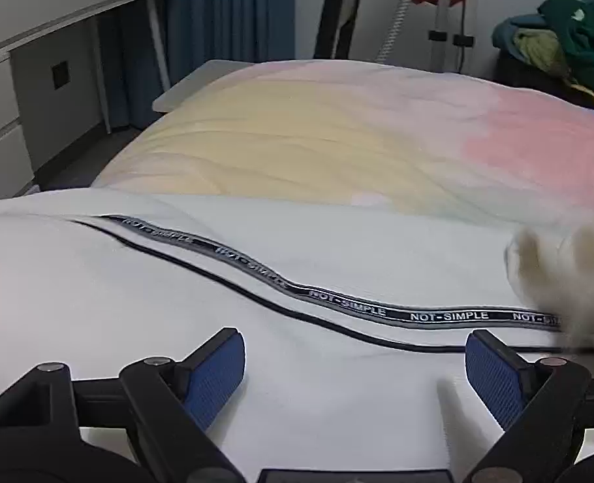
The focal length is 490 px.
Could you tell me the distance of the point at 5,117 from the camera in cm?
101.8

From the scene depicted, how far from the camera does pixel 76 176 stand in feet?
5.805

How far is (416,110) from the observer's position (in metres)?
0.512

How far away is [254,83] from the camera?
0.553 m

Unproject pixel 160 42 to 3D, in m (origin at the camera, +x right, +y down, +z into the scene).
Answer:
(-0.536, -0.739, 1.716)

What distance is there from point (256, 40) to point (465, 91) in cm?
140.6

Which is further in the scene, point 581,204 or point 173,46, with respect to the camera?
point 173,46

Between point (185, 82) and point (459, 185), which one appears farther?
point (185, 82)

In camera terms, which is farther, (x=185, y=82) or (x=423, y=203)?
(x=185, y=82)

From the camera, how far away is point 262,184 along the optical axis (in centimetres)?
41.3

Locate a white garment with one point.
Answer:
(91, 289)

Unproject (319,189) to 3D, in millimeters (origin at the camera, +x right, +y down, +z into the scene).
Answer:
(18, -43, 408)

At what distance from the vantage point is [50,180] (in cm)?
174.1

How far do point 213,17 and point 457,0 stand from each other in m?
0.968

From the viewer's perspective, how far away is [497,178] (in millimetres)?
445

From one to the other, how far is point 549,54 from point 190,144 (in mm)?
1271

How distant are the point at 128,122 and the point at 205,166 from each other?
1.858 m

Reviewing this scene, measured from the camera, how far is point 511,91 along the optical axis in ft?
1.876
